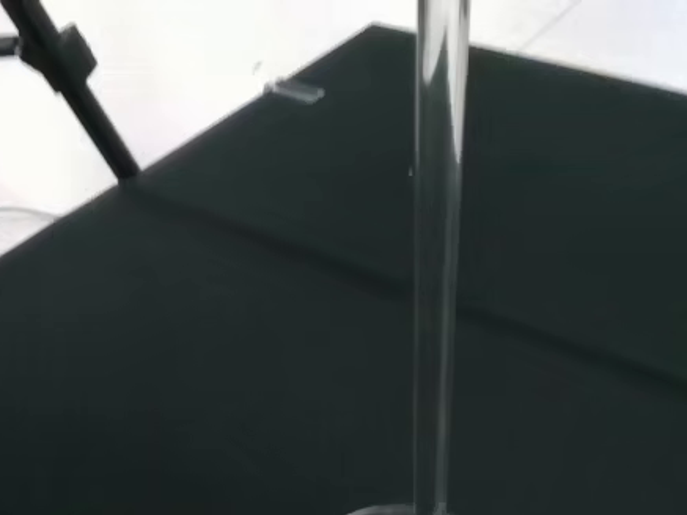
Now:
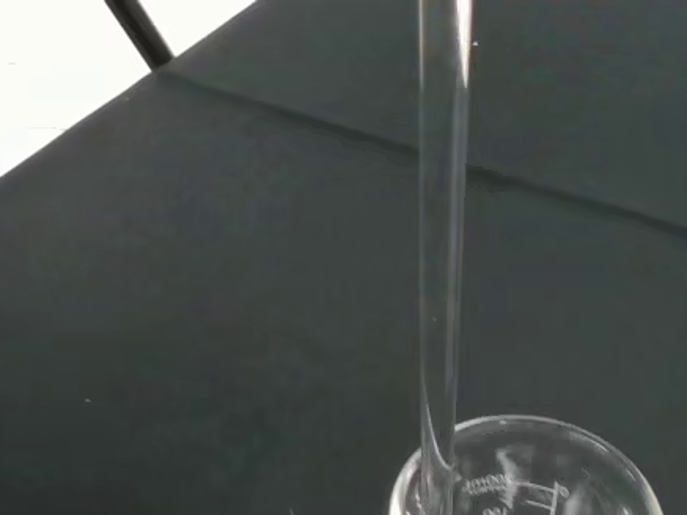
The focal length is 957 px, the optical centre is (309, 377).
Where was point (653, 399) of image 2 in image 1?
[543, 492]
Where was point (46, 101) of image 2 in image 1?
[17, 183]
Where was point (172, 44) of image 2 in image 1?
[137, 157]
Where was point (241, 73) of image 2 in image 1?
[197, 184]
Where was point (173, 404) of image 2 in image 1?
[119, 486]
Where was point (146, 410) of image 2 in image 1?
[94, 491]
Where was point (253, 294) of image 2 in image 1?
[197, 387]
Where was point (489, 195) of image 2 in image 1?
[412, 304]
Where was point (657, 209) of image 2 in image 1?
[557, 323]
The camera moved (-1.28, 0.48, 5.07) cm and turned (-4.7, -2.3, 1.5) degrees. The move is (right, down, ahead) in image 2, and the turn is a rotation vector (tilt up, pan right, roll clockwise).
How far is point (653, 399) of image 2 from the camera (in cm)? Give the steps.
In image 1: (543, 492)
Lens distortion: small
Corrected for the turn = (543, 492) rotated by (4.7, 2.3, -1.5) degrees = (584, 407)
Shift in x = 584 - 653 = -69 px
Pixels from centre = 584 - 309 = 275 px
Depth = (focal length × move right - pixels from centre × move ahead) / shift = (957 × (-1.28) - 275 × 5.07) / (-69) = (-1224.96 - 1394.25) / (-69) = -2619.21 / (-69) = 38.0 cm
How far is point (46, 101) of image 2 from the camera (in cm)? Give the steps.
In image 1: (17, 183)
Lens distortion: small
Corrected for the turn = (17, 183) rotated by (4.7, 2.3, -1.5) degrees = (47, 110)
Shift in y = 110 - 101 = 9 px, too small to triangulate
Depth by eye ≈ 202.8 cm
